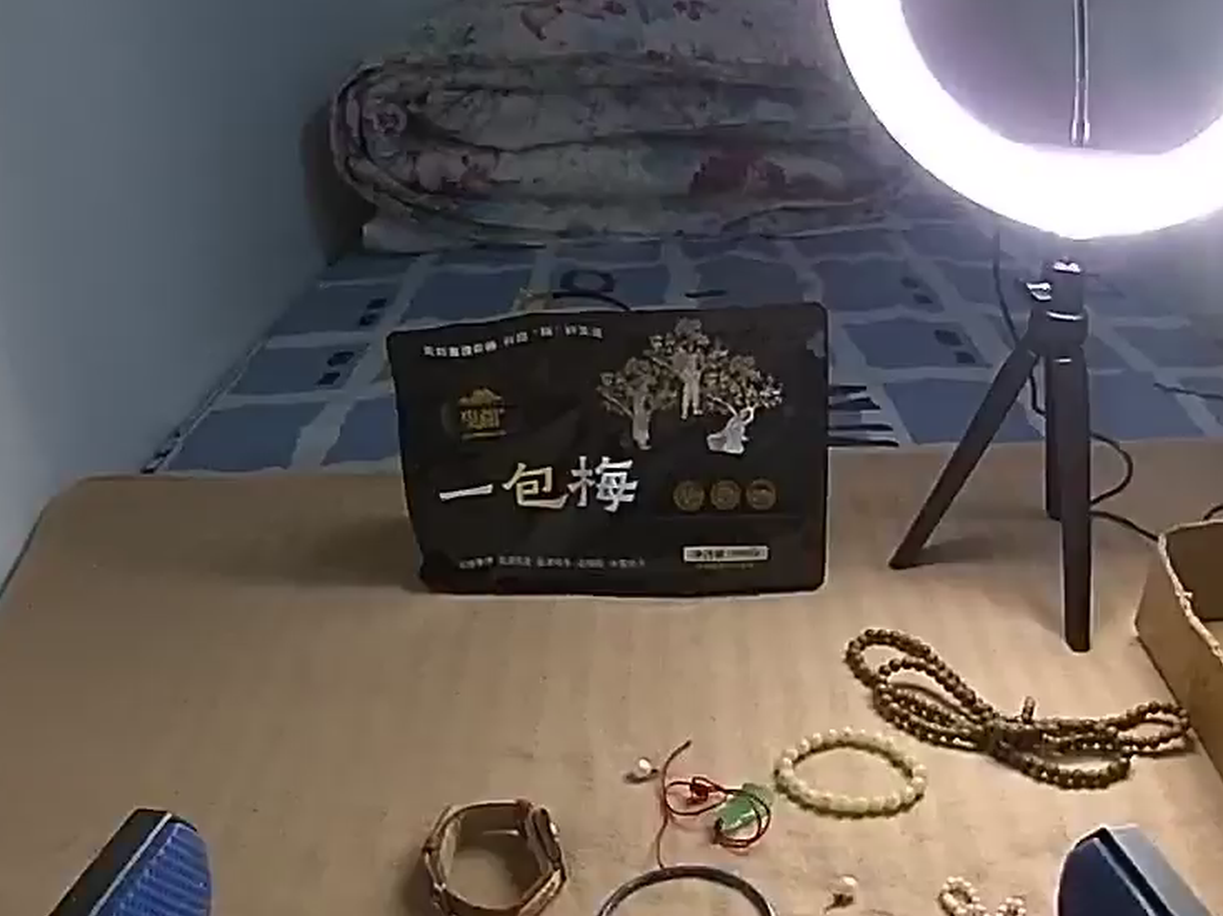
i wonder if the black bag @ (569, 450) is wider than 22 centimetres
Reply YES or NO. NO.
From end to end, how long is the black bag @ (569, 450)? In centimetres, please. 23.5 centimetres.
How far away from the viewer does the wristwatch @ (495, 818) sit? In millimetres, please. 427 millimetres.
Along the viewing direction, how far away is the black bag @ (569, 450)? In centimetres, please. 56.9 centimetres.
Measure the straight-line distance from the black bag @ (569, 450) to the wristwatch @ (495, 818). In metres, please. 0.222 metres.
